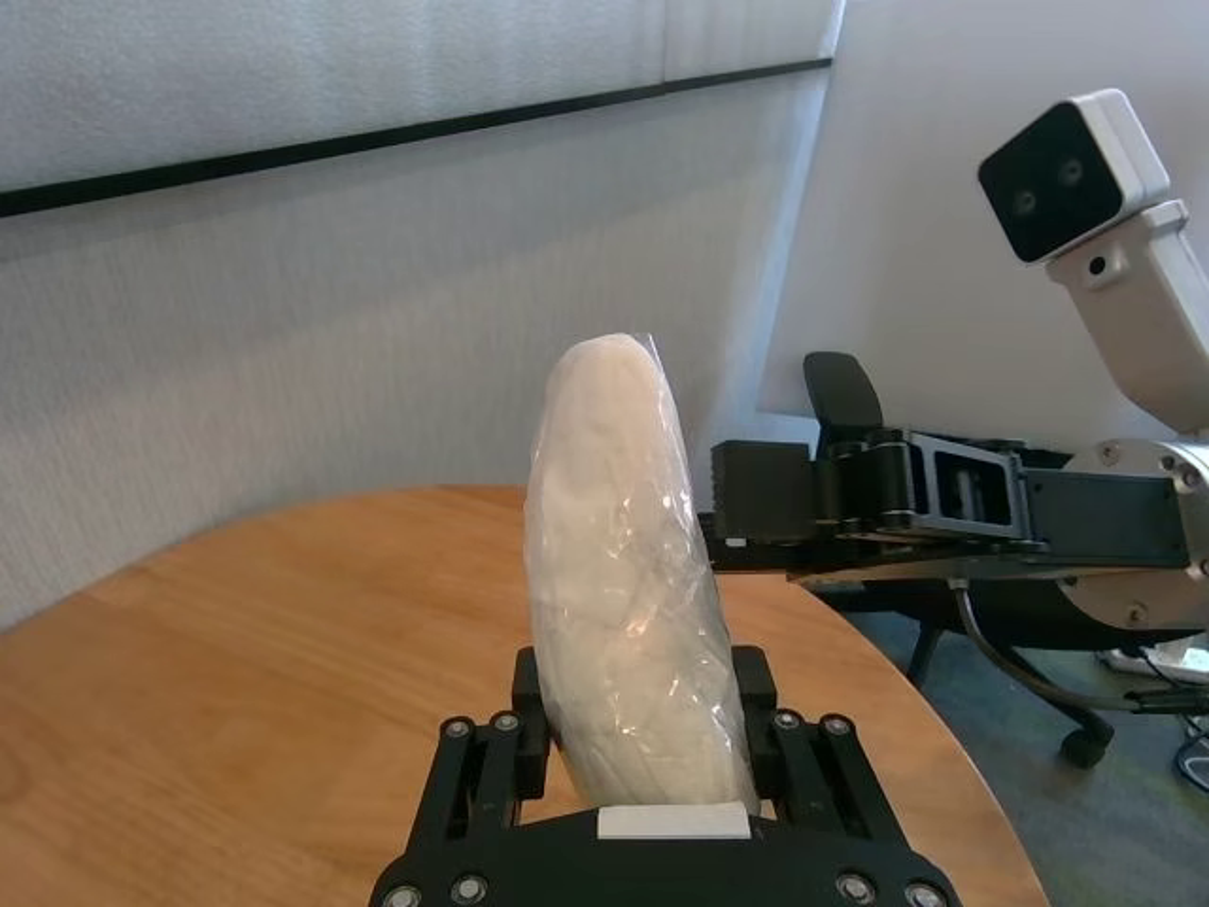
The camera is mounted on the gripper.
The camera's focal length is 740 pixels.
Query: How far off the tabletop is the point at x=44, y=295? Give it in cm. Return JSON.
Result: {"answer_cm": 18.9}
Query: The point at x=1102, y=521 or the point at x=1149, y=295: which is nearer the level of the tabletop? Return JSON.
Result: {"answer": "point at x=1102, y=521"}
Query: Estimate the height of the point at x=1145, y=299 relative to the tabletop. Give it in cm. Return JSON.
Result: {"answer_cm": 26.0}
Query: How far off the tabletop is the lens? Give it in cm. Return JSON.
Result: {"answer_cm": 34.4}
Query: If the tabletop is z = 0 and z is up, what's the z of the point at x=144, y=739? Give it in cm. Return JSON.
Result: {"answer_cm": 0.0}
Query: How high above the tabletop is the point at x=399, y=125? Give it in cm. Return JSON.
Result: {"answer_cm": 24.8}
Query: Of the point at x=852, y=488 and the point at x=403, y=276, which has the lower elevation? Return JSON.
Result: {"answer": "point at x=403, y=276"}
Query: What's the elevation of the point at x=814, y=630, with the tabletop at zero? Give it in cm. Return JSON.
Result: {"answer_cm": 0.0}
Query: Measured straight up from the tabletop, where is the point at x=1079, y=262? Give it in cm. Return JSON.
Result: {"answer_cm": 26.5}
